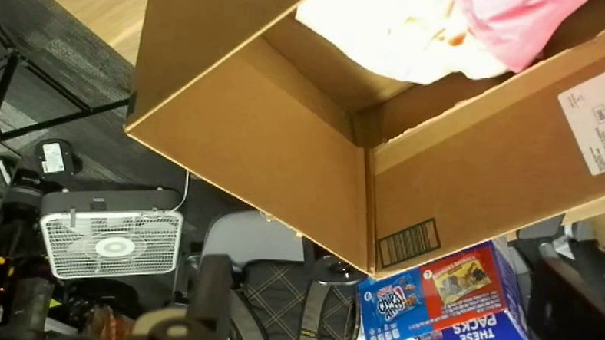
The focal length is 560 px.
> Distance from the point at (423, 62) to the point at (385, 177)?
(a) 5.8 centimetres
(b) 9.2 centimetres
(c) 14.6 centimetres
(c)
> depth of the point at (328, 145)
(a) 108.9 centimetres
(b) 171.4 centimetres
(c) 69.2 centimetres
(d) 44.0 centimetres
(c)
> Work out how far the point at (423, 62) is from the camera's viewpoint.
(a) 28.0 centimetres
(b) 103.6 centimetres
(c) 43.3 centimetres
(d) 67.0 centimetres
(d)
